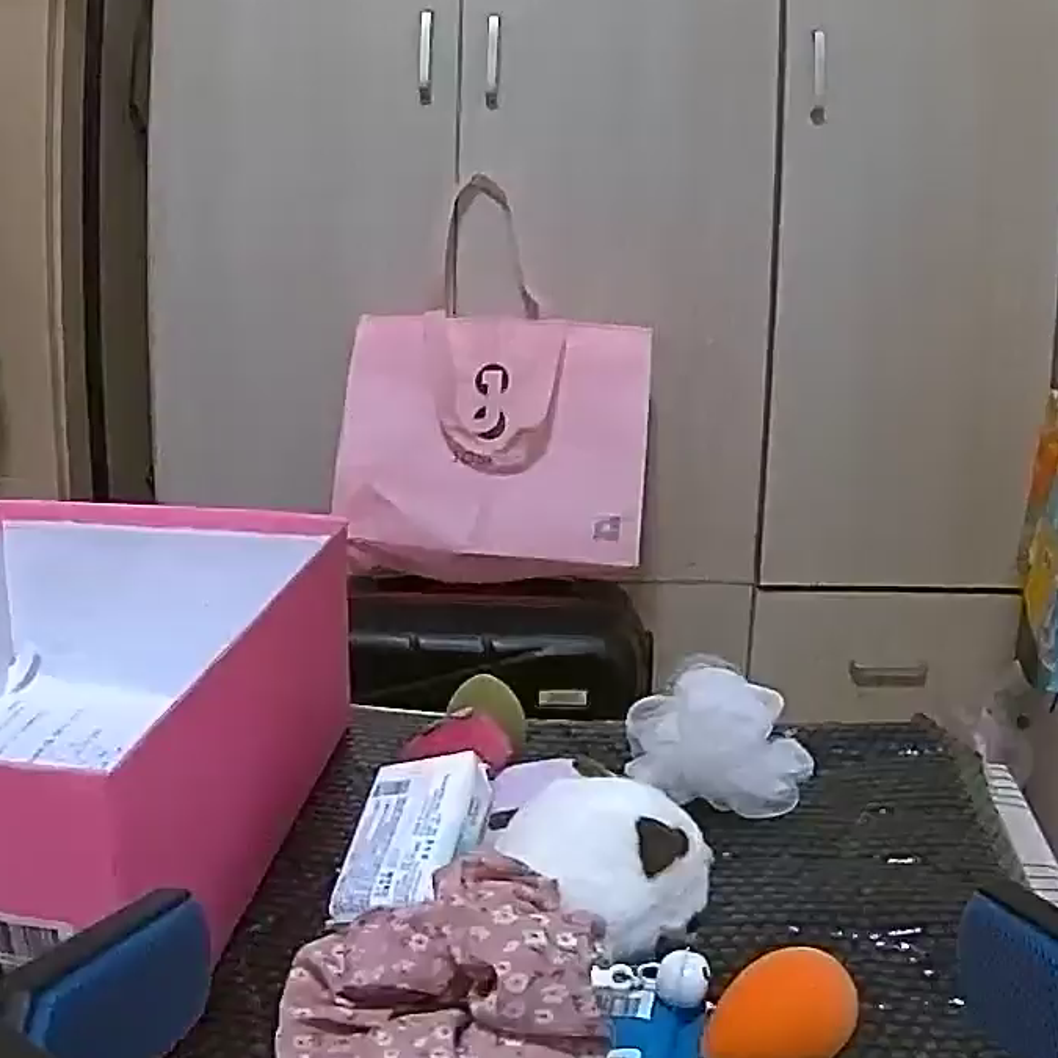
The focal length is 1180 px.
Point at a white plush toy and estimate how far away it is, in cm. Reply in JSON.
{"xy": [627, 859], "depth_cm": 38.2}
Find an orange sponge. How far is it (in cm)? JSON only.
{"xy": [784, 1014], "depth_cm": 35.4}
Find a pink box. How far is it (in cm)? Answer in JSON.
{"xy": [44, 718], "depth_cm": 58.5}
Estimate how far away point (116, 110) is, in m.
1.371
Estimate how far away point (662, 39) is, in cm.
114.7
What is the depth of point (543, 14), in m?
1.133
